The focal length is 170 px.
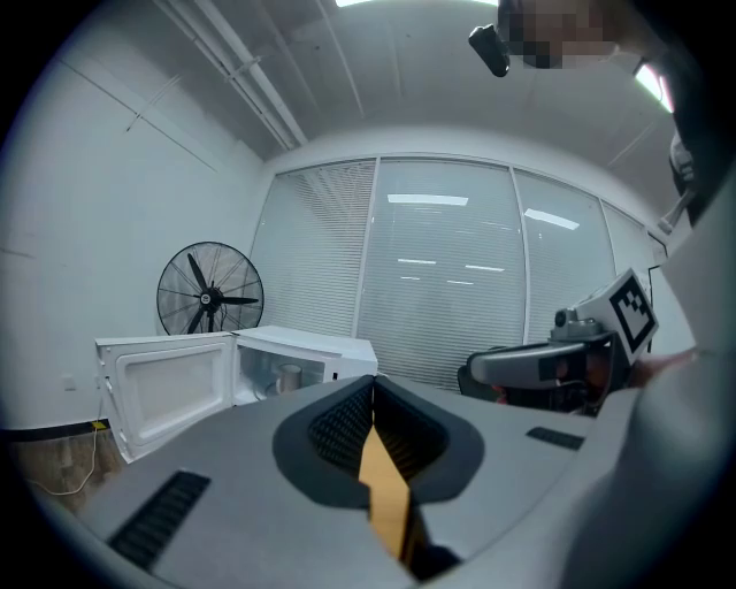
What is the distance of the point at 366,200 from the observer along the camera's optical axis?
1.21 metres

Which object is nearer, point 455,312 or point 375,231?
point 455,312

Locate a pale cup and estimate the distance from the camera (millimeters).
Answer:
[290, 376], 494 millimeters

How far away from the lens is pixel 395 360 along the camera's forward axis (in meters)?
1.02

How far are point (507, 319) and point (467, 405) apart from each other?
46.47 inches

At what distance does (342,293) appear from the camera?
45.17 inches

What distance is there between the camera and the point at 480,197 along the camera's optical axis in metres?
1.04

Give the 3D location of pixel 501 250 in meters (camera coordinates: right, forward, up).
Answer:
(0.863, 0.972, 0.289)

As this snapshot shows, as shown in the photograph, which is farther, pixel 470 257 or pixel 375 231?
pixel 375 231

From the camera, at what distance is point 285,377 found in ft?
1.58

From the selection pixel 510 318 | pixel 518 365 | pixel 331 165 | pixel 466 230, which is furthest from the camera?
pixel 331 165

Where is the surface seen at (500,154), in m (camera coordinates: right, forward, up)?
(1.108, 1.035, 1.191)

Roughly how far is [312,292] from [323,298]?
0.337ft

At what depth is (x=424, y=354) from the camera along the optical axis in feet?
3.26

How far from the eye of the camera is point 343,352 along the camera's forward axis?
0.47m

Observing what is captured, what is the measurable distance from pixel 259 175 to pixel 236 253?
1.17 m

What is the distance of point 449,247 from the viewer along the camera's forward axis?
104.7cm

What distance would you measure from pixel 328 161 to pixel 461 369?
6.131 feet
